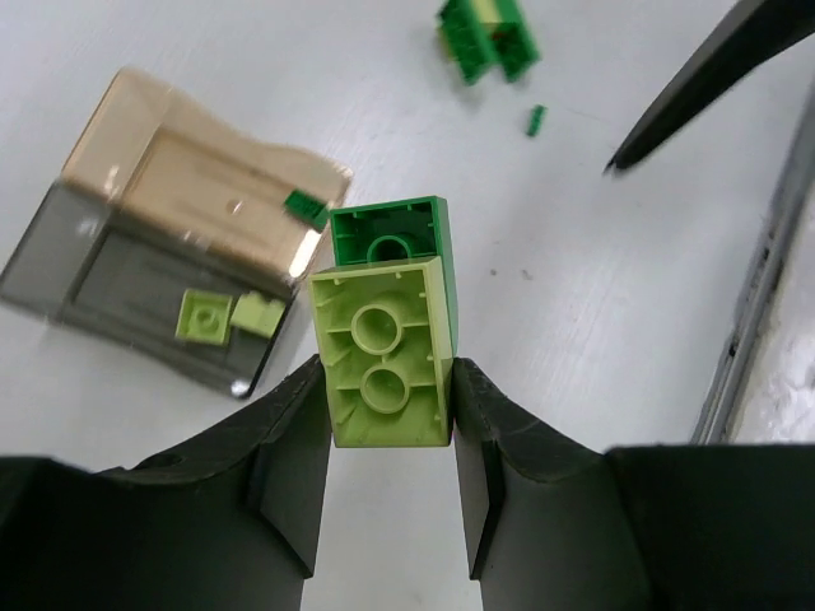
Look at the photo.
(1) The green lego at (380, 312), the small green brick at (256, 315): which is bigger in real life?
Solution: green lego
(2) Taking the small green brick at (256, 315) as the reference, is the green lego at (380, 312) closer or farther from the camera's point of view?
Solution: closer
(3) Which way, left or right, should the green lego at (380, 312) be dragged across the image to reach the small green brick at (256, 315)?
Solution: left
